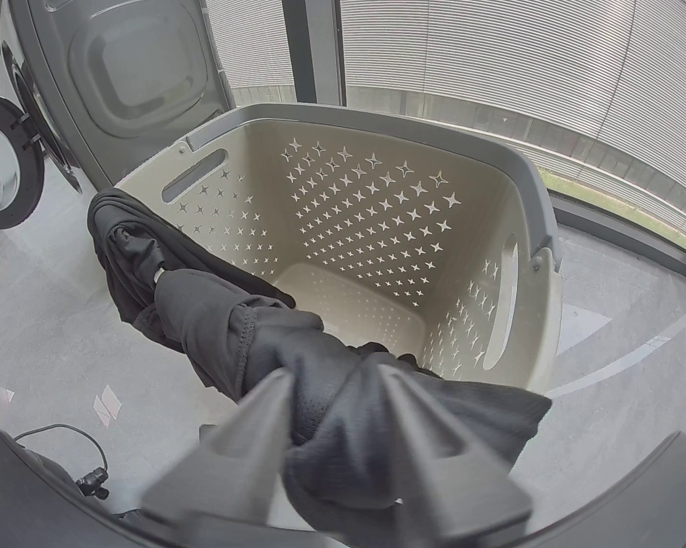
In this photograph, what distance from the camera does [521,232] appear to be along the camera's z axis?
0.527ft

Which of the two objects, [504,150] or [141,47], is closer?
[504,150]

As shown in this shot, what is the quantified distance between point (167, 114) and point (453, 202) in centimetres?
55.9

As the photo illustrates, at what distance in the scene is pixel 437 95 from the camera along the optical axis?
21.21 inches

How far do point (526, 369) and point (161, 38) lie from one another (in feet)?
2.237

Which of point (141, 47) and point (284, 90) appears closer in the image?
point (141, 47)

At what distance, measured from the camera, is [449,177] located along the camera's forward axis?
0.782 ft

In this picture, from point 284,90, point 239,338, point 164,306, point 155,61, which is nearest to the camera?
point 239,338

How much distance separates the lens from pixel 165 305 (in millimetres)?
144

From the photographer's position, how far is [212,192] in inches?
12.17

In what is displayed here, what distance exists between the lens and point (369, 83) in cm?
58.0

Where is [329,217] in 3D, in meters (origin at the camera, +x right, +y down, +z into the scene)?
(-0.021, -0.091, 0.391)

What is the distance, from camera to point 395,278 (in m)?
0.421

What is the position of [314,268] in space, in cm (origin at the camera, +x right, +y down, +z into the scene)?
(-6.0, -1.2, 53.2)

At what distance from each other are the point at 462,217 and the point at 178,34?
0.631 meters

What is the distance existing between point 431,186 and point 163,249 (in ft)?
0.924

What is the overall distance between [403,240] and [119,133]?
537 mm

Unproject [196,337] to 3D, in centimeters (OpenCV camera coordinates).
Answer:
(-8.3, 3.9, 12.8)

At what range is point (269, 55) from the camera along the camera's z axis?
1.906ft

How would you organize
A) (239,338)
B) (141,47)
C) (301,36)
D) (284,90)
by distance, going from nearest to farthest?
(239,338) → (141,47) → (301,36) → (284,90)

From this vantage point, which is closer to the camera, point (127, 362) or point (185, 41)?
point (185, 41)

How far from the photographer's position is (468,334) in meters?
0.213

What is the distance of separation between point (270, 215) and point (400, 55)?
0.551 meters
